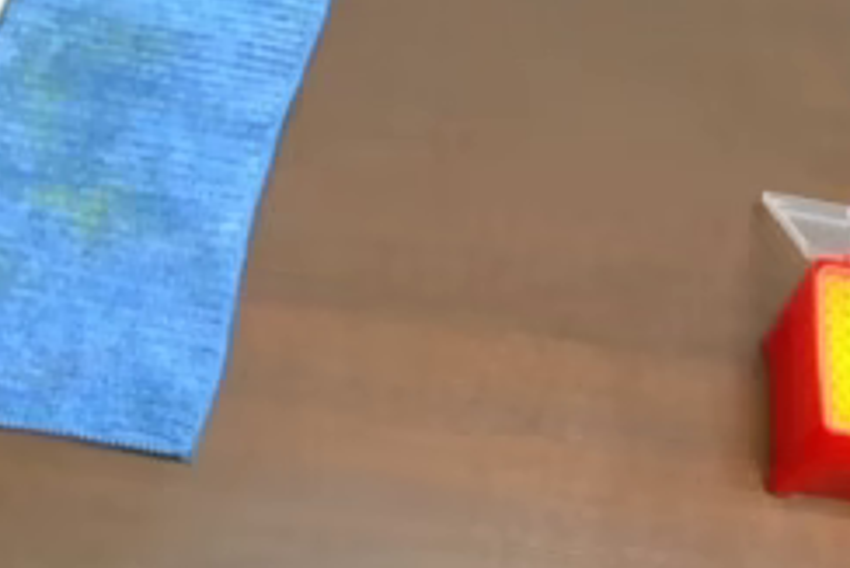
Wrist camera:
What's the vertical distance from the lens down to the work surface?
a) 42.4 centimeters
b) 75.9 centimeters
a
